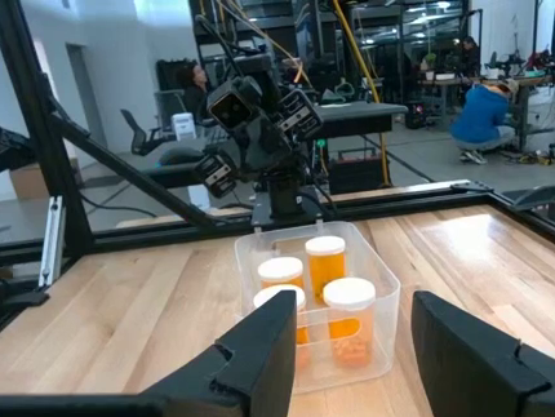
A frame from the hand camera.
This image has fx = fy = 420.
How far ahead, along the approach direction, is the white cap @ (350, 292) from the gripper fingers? ~8.6 inches
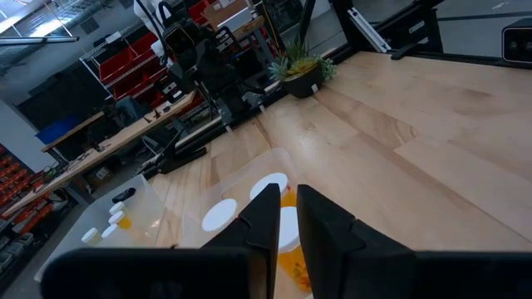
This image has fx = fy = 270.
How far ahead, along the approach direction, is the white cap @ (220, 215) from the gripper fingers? ~6.0 inches
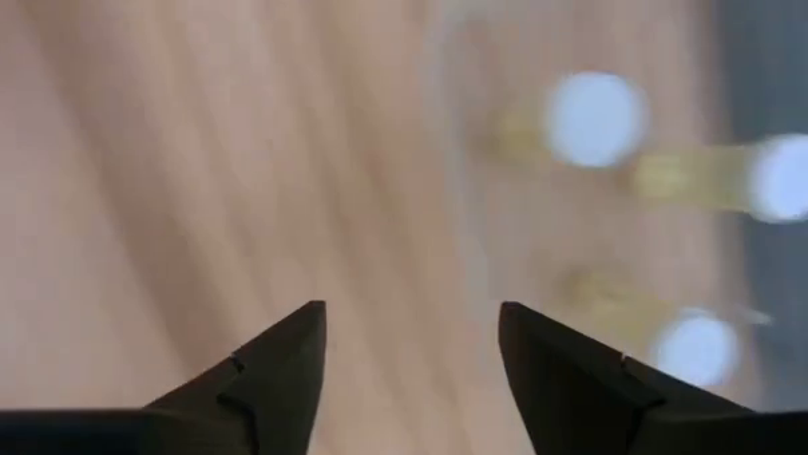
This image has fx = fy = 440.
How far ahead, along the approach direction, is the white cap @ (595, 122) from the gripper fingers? ~1.3 inches
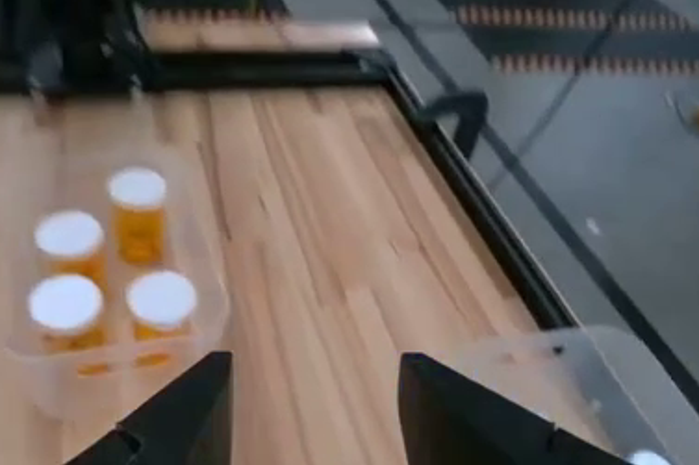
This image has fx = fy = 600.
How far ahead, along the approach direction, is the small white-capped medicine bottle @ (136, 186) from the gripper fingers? ~14.2 inches
